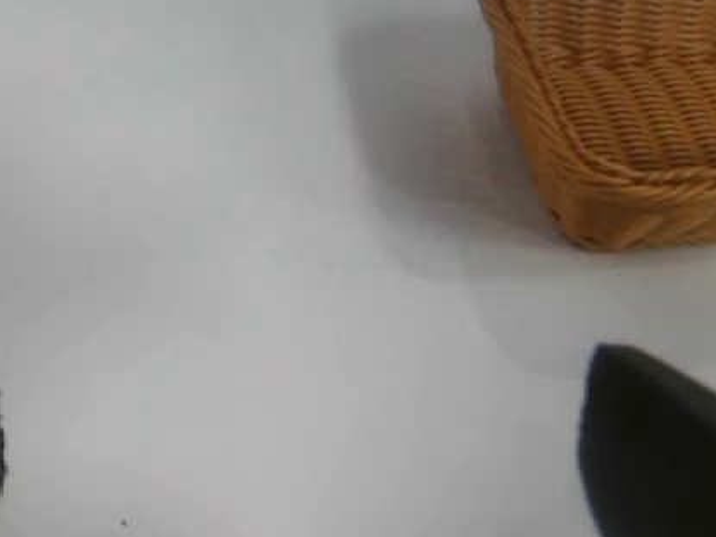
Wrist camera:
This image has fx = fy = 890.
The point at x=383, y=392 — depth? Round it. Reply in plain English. Looking through the camera, the point at x=383, y=392 is about 40 centimeters away.
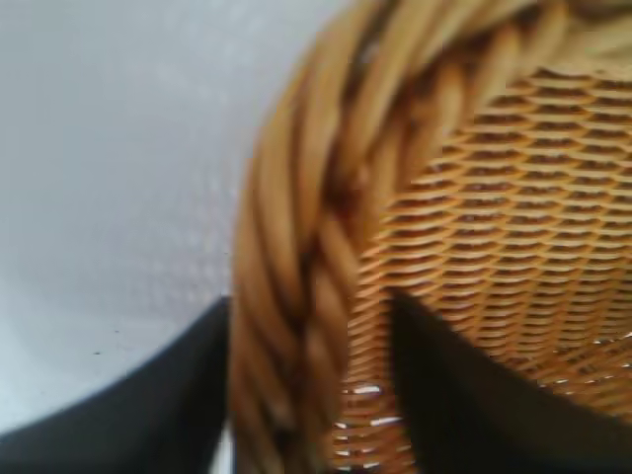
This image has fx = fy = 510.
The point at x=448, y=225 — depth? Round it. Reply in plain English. Looking through the camera, the point at x=448, y=225 is about 16 centimeters away.
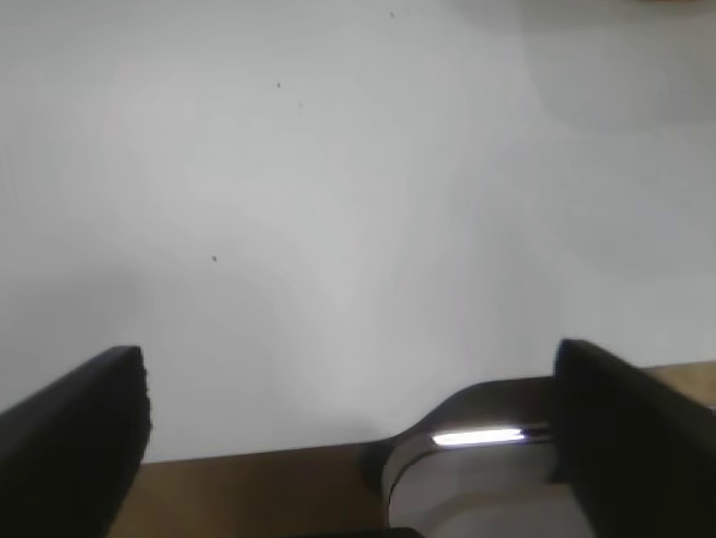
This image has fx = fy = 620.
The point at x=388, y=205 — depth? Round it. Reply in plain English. Looking through the camera, the point at x=388, y=205 is about 30 centimeters away.
